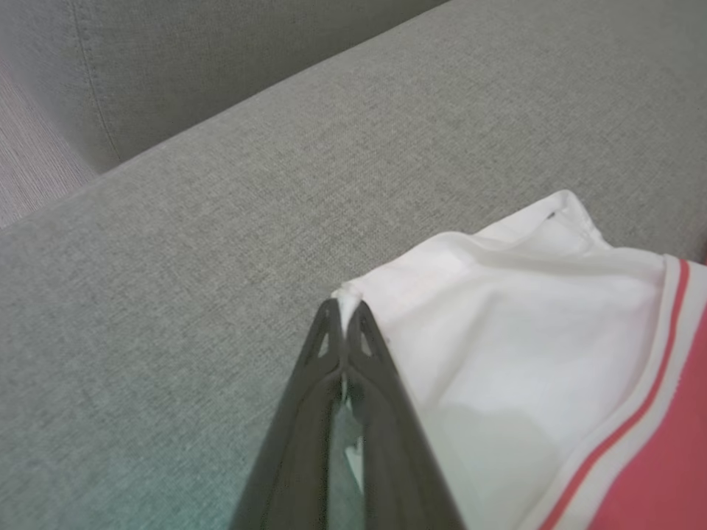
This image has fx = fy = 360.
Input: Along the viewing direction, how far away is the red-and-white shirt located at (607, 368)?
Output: Estimated at 12.2 centimetres.
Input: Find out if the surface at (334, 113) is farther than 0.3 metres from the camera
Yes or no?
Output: no
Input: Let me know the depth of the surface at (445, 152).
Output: Maybe 14.9 centimetres.
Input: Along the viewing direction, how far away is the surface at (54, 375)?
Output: Looks like 9.4 centimetres.
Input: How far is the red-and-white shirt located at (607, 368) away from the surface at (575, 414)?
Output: It's about 2.1 centimetres.
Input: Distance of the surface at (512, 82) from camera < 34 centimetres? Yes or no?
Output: yes
